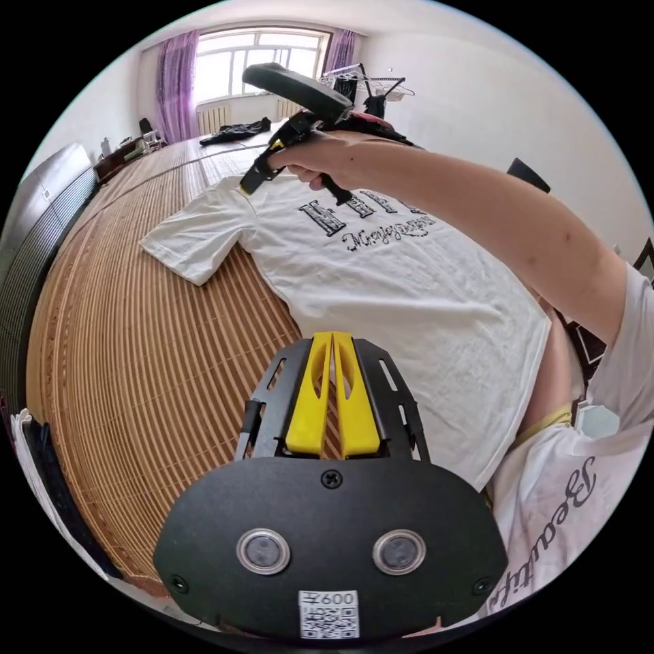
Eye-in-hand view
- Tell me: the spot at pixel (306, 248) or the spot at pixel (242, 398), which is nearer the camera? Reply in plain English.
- The spot at pixel (242, 398) is closer.
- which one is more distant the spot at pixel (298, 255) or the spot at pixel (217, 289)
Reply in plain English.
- The spot at pixel (298, 255).
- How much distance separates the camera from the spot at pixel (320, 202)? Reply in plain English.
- I'd estimate 55.5 centimeters.
